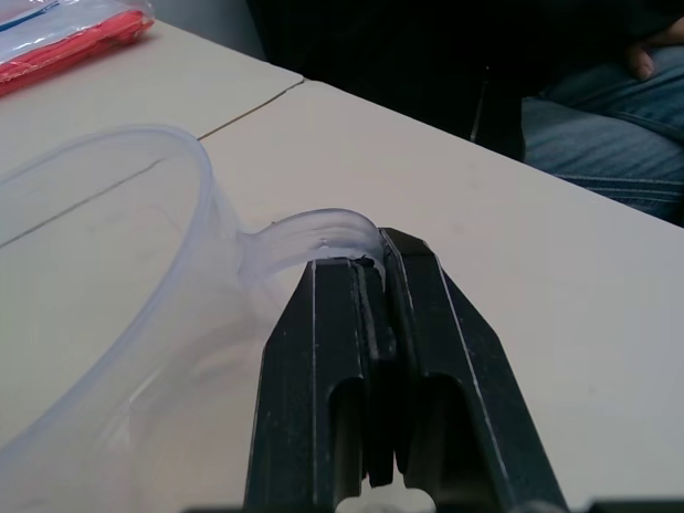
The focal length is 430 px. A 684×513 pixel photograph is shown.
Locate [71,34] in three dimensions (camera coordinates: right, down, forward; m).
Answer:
(-0.301, -0.246, 0.473)

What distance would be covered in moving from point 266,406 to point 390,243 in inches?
1.43

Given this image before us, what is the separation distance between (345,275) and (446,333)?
1.9 centimetres

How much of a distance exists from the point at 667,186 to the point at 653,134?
75mm

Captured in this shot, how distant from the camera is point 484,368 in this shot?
0.199ft

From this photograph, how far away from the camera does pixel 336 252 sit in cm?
9.1

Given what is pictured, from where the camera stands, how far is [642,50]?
24.20 inches

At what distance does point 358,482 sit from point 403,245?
1.55 inches

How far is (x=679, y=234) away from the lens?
0.584 feet

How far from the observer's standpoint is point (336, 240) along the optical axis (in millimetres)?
91

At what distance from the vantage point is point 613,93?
0.645 metres

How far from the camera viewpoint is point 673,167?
0.581m

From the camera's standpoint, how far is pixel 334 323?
65 millimetres

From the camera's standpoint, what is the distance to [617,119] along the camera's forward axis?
2.065 feet

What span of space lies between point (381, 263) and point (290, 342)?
0.078ft

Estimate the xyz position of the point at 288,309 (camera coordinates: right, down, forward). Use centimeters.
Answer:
(-0.8, 0.8, 6.8)

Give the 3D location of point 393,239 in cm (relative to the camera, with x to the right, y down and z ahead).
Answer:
(1.0, -0.3, 8.2)
